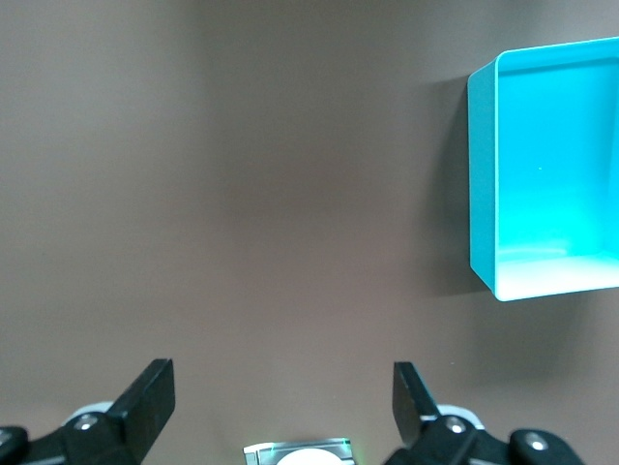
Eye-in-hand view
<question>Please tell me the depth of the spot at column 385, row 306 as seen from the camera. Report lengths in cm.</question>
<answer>62</answer>
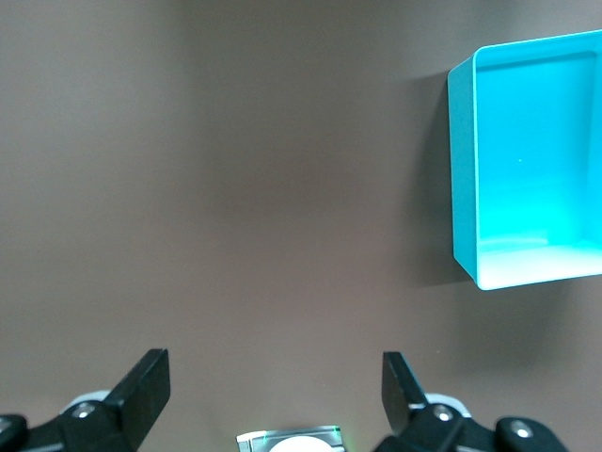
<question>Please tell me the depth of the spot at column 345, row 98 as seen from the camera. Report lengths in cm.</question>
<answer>54</answer>
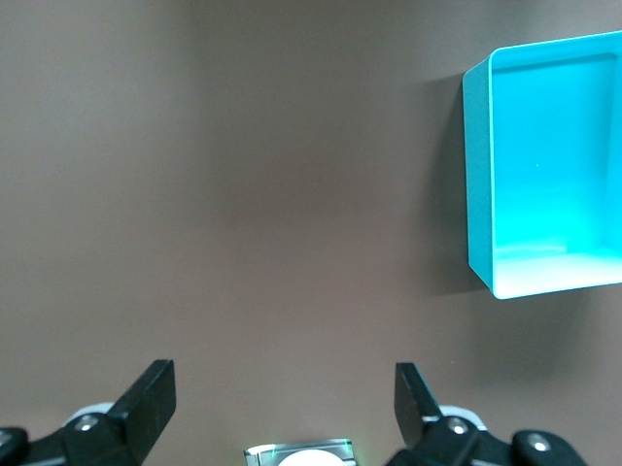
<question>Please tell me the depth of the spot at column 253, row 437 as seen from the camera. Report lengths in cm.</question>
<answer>68</answer>
